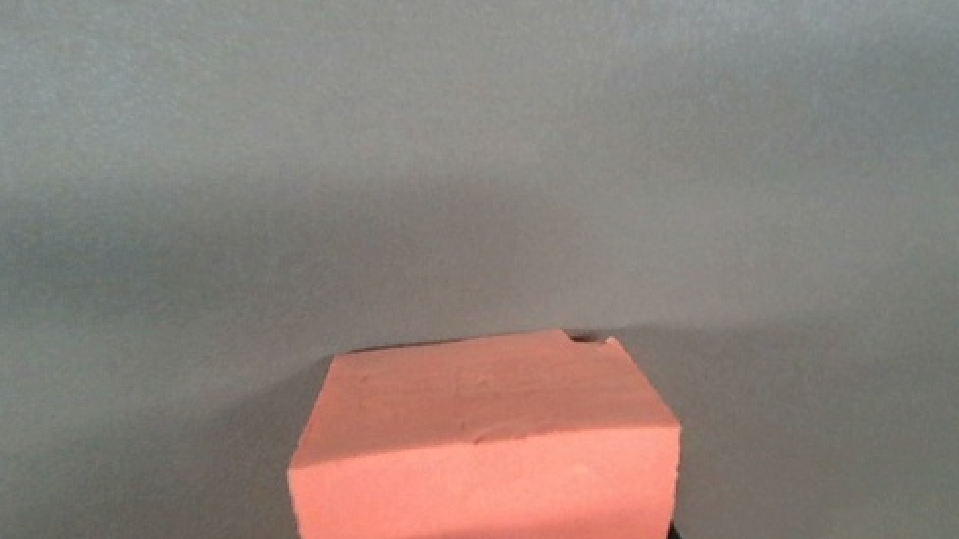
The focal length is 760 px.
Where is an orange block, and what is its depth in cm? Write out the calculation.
Location: (484, 484)
Edge pixels: (297, 522), (669, 522)
Span in pixels = 669 − 297 = 372 px
Physical span ≈ 5.9 cm
Depth = focal length × physical span / span in pixels = 760 × 5.9 / 372 = 12.1 cm
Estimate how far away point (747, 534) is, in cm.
18.9
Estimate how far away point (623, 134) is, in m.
0.166
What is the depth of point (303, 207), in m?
0.164
